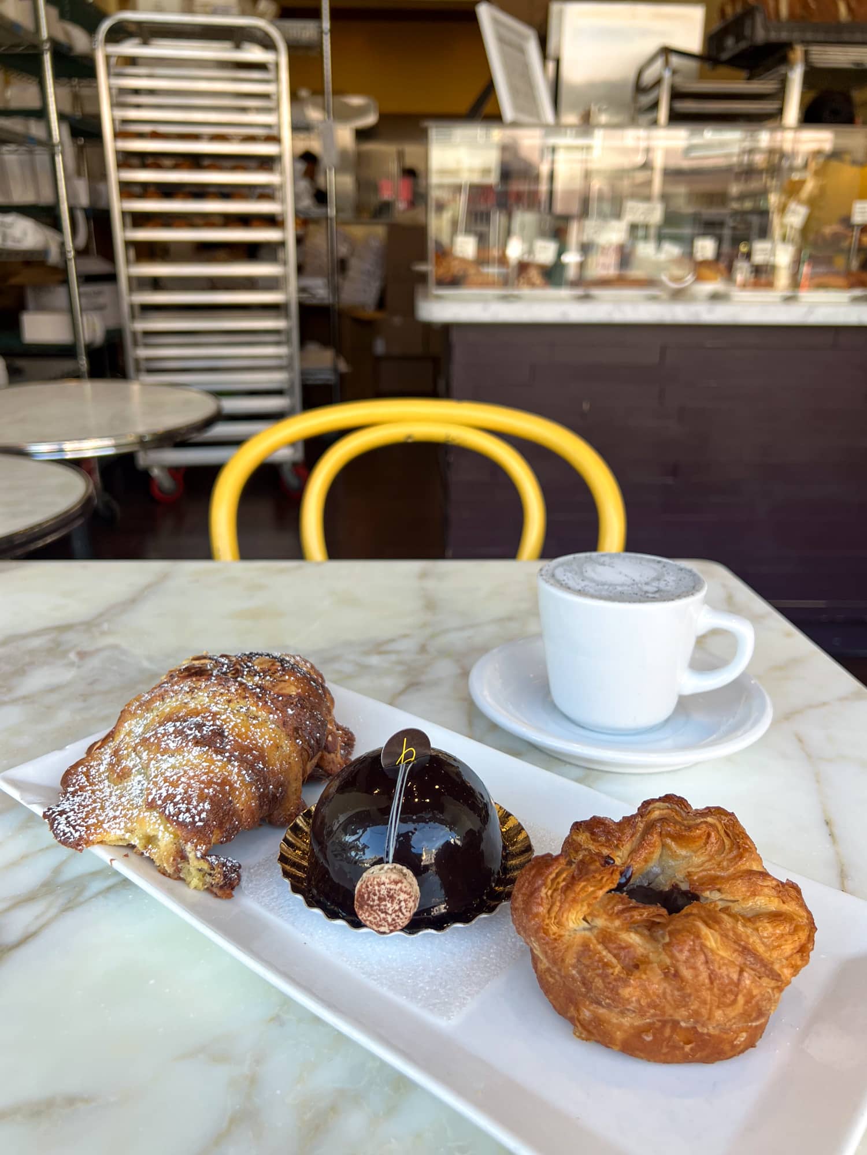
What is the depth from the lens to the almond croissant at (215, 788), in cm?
50.1
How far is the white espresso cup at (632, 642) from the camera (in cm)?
64.1
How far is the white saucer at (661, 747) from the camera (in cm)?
66.3
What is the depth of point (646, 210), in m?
2.684
